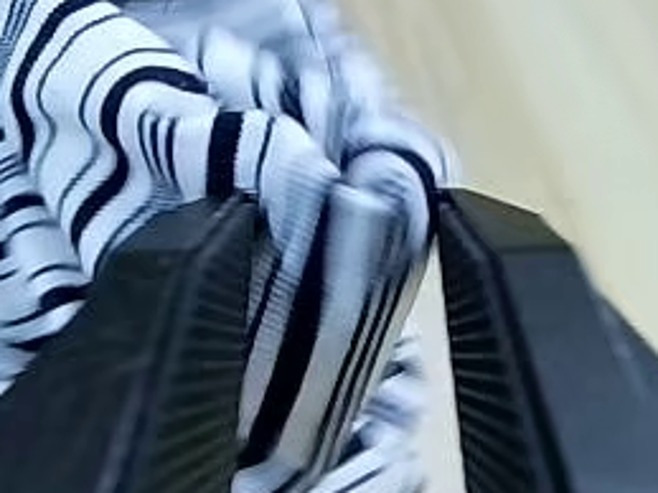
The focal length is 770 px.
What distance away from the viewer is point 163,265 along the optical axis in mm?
78

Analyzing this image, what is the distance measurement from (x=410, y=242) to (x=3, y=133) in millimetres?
87

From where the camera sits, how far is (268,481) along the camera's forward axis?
0.400 feet

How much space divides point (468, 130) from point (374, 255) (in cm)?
11.3

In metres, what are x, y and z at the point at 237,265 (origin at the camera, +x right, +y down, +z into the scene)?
(-0.010, 0.002, 0.088)

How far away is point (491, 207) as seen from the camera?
0.091m

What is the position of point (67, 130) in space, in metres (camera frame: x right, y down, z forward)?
(-0.043, -0.019, 0.128)

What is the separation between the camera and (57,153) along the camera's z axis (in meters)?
0.130

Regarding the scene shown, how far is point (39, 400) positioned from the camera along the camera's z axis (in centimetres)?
6.5

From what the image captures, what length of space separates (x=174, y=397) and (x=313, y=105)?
0.197ft

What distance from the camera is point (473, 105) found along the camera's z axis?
0.696 ft

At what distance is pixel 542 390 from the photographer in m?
0.064

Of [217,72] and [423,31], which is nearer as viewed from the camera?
[217,72]

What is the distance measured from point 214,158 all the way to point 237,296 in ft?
0.082

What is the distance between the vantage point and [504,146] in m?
0.205

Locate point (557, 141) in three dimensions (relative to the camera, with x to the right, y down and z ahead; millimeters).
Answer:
(64, -29, 210)

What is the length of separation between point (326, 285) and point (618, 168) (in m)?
0.136

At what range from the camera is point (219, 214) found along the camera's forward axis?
8.8 cm

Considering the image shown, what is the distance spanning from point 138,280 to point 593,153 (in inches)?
6.52
